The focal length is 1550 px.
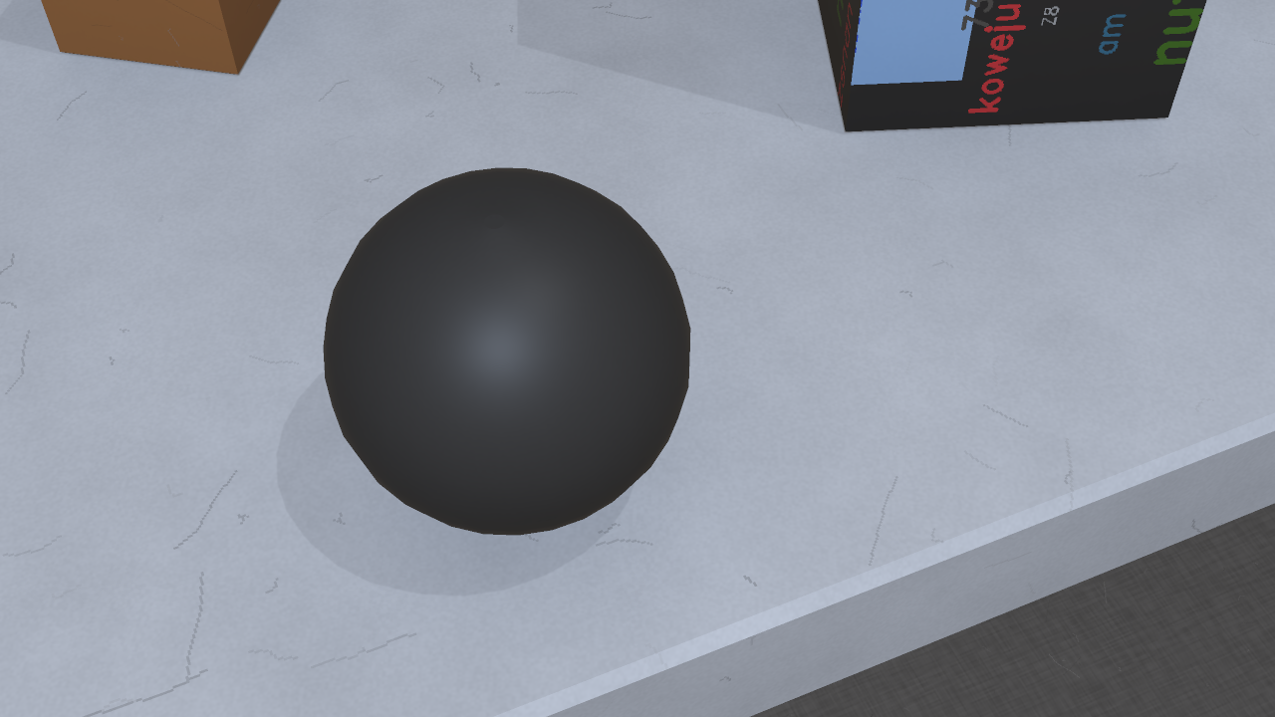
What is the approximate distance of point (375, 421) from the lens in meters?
0.207

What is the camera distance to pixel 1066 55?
283 millimetres

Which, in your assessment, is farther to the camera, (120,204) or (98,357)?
(120,204)

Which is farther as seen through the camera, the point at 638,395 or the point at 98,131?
the point at 98,131

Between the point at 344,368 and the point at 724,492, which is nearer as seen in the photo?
the point at 344,368

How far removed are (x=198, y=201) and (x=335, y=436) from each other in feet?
0.207

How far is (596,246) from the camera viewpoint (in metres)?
0.208

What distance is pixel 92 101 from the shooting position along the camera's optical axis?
303 mm

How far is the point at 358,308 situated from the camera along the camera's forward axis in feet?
0.683

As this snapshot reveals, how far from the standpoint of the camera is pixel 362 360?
206mm

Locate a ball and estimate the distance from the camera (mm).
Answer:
(507, 351), 199 mm

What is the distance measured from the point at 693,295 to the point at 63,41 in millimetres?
141

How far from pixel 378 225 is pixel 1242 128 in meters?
0.172

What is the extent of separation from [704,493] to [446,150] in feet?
0.301

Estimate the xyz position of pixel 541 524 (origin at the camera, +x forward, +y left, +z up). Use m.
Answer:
(0.216, 0.013, -0.023)

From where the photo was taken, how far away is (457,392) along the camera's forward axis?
0.200 metres

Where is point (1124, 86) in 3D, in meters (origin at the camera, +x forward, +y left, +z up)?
(0.289, -0.091, 0.051)

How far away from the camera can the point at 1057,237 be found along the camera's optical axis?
277 millimetres
